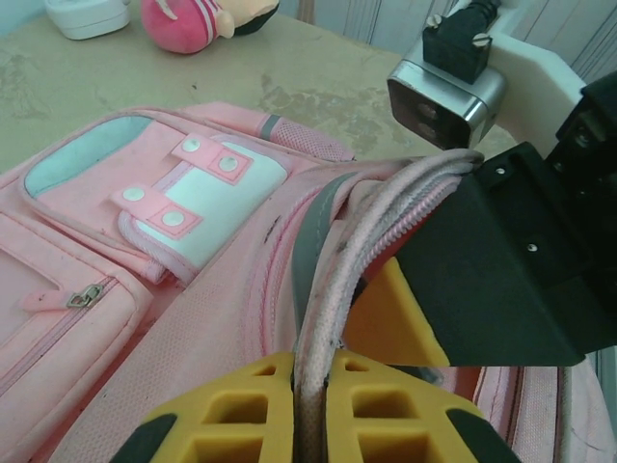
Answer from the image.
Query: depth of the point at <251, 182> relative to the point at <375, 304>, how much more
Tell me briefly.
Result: The point at <251, 182> is farther by 14.5 cm.
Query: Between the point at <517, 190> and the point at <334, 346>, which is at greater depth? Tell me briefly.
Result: The point at <517, 190> is deeper.
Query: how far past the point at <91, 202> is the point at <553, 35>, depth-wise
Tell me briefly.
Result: 27.2 cm, approximately.
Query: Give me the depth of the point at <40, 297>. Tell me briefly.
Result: It's roughly 19.6 cm from the lens.
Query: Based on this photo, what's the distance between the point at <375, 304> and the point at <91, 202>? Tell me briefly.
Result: 20.2 cm
